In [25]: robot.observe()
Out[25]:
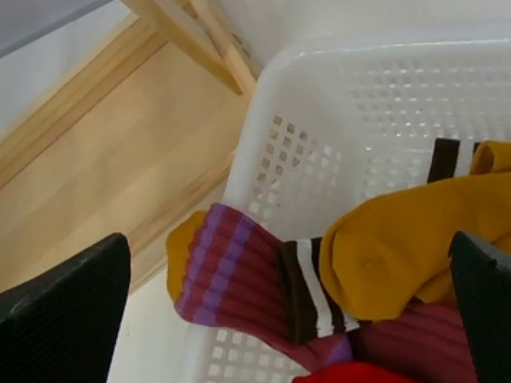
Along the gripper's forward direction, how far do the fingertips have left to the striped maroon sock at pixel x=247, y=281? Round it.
4 inches
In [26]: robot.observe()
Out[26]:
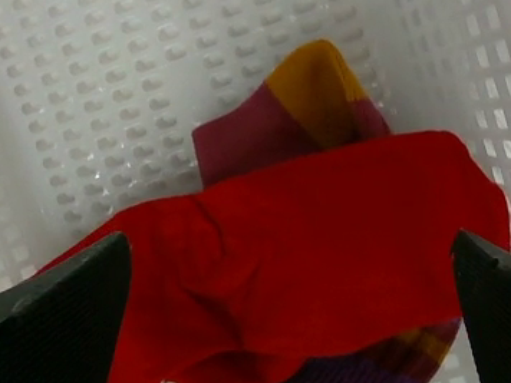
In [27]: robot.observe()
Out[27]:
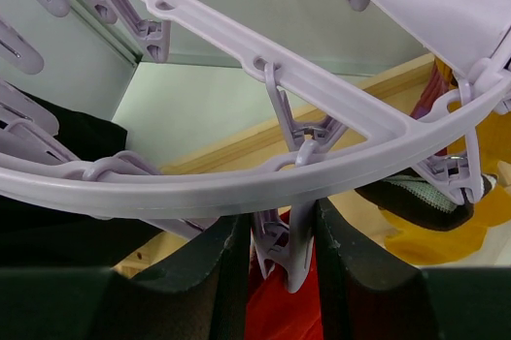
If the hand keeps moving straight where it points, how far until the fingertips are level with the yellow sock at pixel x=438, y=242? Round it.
4 inches
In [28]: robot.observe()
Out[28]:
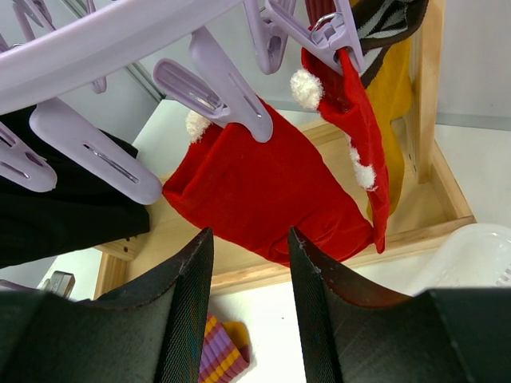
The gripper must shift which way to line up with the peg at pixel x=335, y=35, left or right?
Right
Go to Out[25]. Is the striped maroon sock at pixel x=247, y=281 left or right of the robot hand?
Left
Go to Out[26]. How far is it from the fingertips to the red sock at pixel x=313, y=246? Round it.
2 inches
